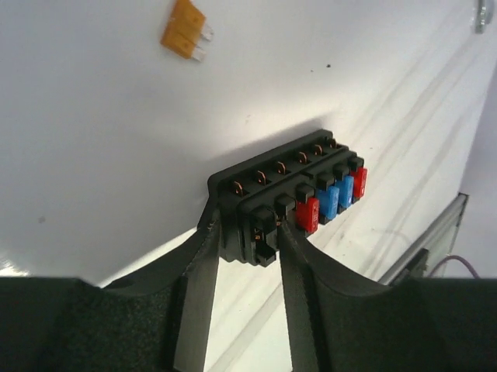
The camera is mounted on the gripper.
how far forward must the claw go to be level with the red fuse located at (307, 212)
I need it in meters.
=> 0.011 m.
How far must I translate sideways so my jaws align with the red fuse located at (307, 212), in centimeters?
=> 3.7 cm to the right.
